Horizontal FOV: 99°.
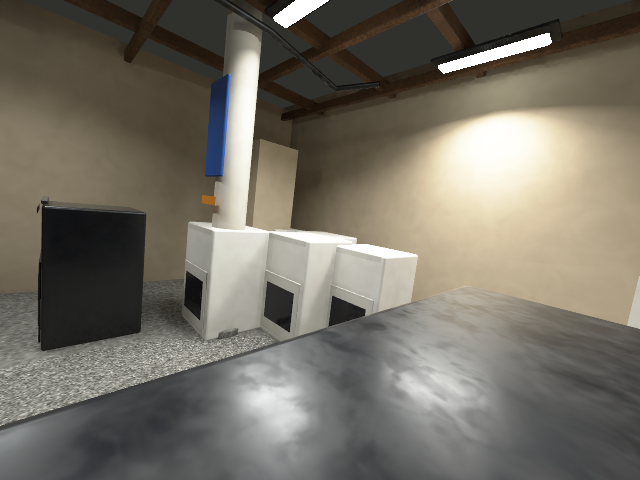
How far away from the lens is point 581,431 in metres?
0.183

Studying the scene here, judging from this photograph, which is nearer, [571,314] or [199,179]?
[571,314]

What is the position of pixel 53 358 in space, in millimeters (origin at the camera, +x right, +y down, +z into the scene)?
(-2562, 1139, 2655)

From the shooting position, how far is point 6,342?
111.00 inches

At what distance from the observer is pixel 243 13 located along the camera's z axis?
283.3 cm

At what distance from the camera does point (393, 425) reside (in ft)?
0.552

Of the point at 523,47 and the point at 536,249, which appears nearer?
the point at 523,47

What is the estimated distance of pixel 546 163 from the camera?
10.863ft

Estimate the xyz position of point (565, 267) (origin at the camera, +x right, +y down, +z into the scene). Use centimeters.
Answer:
(282.7, 31.7, 318.0)

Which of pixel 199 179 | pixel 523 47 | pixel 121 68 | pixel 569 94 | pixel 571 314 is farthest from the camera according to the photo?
pixel 199 179

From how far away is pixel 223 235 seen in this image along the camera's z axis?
3.223 meters

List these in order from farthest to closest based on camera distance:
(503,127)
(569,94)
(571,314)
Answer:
(503,127)
(569,94)
(571,314)

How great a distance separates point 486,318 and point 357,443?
0.323 metres

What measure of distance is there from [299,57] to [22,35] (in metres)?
3.786

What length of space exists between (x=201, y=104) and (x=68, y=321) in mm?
4298

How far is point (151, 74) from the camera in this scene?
15.545 ft

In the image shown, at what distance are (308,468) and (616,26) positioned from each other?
14.448 feet

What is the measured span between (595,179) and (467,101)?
1.852 meters

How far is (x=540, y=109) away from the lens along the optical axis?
11.013ft

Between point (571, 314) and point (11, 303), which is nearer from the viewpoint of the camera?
point (571, 314)

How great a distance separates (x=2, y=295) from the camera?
12.763ft

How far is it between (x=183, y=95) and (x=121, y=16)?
1.608 m

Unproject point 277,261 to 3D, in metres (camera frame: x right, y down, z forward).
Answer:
(-0.541, 0.274, 3.513)
